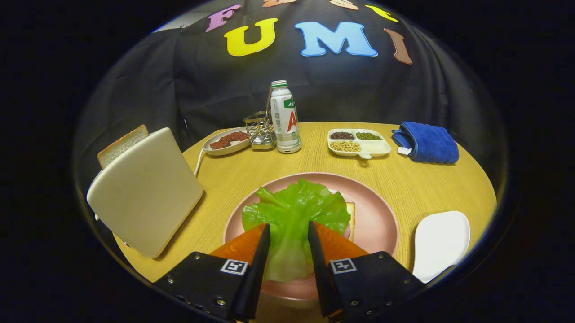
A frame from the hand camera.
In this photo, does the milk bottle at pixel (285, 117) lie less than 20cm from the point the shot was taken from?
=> nope
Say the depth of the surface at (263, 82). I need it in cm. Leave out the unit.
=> 59.4
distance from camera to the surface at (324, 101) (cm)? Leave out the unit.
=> 60.5
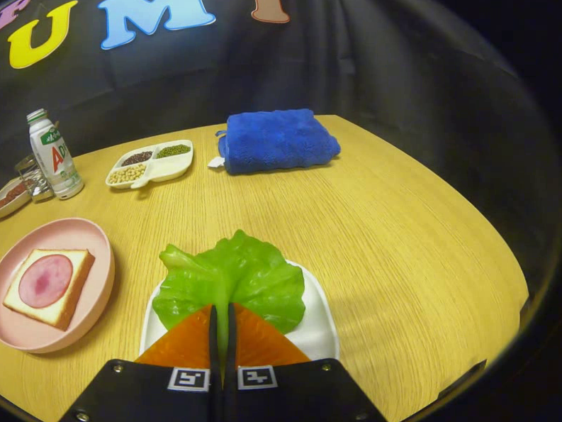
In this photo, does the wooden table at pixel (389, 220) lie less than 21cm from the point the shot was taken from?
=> nope
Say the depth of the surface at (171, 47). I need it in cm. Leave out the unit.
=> 46.3
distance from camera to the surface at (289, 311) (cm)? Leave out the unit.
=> 15.1
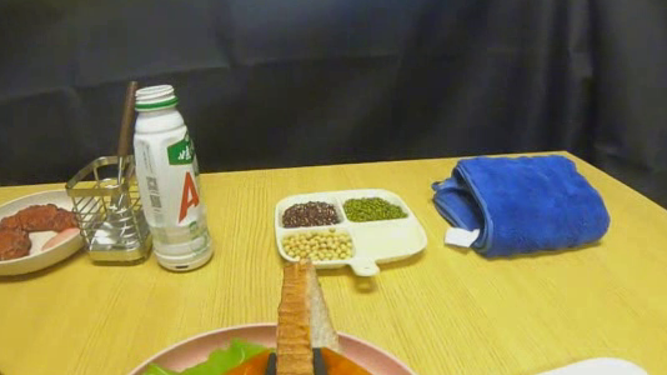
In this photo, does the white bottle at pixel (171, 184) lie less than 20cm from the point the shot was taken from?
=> nope
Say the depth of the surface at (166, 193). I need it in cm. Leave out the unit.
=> 35.8
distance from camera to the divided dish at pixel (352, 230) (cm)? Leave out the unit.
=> 45.0
